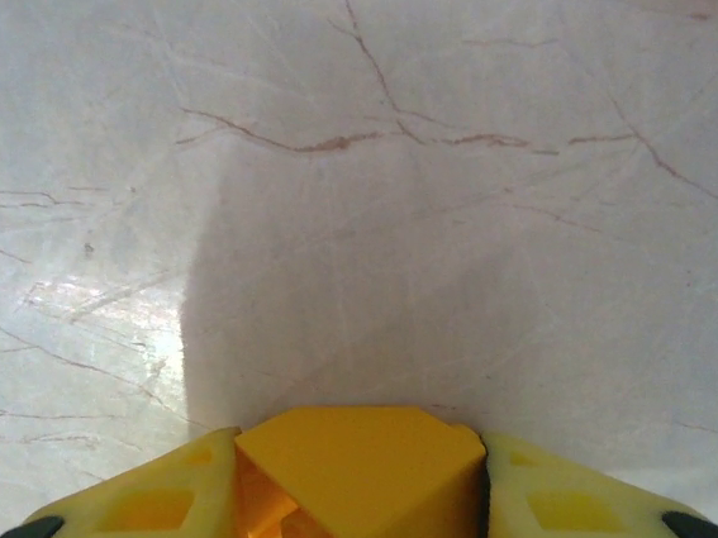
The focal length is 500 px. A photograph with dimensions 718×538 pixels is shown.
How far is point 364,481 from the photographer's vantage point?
0.244ft

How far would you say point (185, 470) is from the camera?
7.5 centimetres

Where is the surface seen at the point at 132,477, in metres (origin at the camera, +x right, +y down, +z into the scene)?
(-0.033, 0.031, 0.072)

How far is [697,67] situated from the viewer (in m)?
0.073

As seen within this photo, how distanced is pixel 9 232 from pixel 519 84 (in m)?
0.085

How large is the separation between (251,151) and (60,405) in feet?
0.200

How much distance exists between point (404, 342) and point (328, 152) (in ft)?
0.115

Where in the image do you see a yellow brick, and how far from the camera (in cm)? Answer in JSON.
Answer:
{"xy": [359, 469], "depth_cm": 7.7}

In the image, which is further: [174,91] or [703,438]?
[703,438]

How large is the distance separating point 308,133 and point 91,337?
5.3 cm

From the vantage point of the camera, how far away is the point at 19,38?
0.234 ft

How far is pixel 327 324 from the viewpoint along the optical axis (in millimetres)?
86

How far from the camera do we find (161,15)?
71mm

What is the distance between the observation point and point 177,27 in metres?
0.071

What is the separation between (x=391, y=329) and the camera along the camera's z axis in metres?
0.087

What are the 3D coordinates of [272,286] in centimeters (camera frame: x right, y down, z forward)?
(-1.5, 0.3, 8.4)

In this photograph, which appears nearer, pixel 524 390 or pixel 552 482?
pixel 552 482
